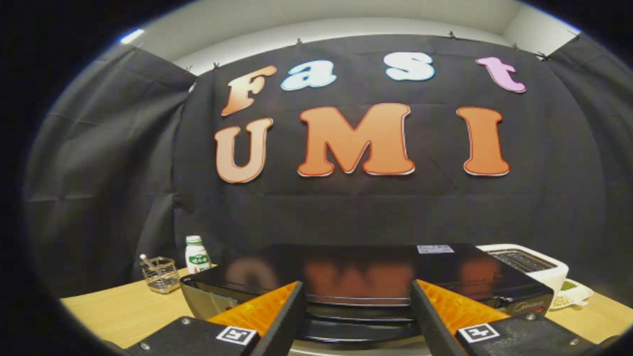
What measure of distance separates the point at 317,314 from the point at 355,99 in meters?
0.786

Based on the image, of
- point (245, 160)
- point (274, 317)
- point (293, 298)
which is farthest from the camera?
point (245, 160)

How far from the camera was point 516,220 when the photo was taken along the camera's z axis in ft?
1.740

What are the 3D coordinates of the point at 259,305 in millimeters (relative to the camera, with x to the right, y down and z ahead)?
(-37, 82, 113)

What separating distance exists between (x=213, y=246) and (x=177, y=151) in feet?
1.844

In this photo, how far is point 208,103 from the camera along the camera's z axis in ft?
3.329

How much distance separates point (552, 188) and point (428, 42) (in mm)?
832

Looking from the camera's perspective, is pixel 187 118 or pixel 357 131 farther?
pixel 187 118

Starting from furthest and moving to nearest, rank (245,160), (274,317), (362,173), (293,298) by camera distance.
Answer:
(245,160), (362,173), (293,298), (274,317)

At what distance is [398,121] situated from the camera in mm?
706

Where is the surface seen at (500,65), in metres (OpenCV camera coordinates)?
(0.723, -0.602, 0.629)

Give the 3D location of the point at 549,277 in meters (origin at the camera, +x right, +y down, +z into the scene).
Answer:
(0.286, 0.132, 0.146)

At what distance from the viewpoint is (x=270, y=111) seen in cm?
89.3

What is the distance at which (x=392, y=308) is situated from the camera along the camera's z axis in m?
0.128

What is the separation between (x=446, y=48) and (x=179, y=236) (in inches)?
60.91

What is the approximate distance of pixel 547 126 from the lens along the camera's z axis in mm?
523

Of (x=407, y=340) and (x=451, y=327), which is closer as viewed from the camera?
(x=451, y=327)

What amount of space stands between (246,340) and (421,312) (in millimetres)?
99

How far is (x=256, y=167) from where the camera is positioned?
0.860 metres

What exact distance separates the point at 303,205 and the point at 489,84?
870mm

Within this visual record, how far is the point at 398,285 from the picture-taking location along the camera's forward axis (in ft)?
0.540

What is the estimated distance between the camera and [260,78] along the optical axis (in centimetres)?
96.4
